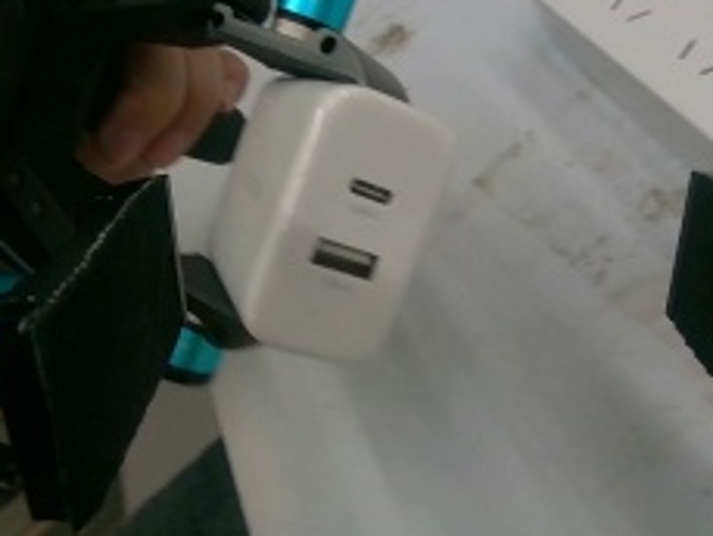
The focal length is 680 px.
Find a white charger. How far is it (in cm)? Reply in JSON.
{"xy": [312, 306], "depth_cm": 14.5}
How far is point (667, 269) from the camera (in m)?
0.200
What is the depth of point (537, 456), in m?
0.189
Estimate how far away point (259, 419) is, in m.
0.263
